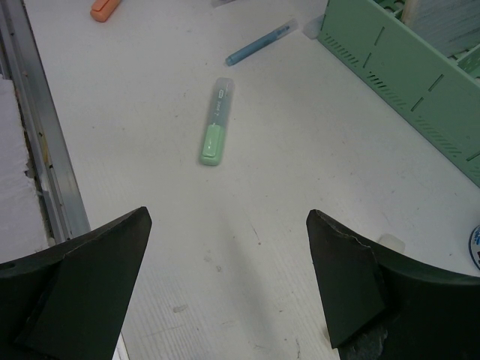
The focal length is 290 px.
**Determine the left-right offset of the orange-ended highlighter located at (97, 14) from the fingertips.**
19.9cm left

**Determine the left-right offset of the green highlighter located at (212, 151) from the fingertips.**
2.5cm left

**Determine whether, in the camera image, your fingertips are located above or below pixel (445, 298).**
above

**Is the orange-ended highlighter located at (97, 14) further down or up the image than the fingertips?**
up

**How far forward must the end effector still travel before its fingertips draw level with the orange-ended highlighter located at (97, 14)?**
about 36.7cm

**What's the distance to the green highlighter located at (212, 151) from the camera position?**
about 32.6cm

